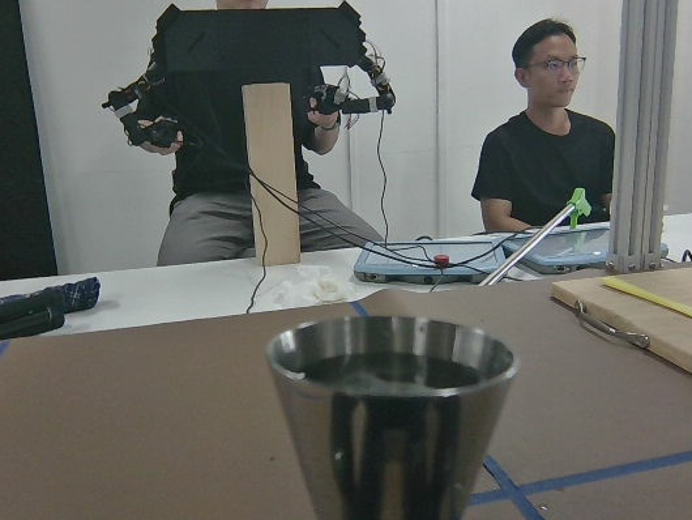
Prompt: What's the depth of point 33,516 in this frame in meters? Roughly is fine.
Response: 0.39m.

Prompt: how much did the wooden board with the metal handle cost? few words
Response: Can't tell from the photo.

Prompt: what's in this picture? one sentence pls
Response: A shiny metal cup of clear liquid sits on a brown-covered table, with two people in black shirts behind it, one of them holding wired black devices in both hands.

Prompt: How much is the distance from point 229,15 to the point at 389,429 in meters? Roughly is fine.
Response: 1.23m.

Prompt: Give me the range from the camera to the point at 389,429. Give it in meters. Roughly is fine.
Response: 0.13m.

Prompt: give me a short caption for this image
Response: Metal cup in a robotics workspace

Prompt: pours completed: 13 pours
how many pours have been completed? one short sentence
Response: 13 pours have been completed.

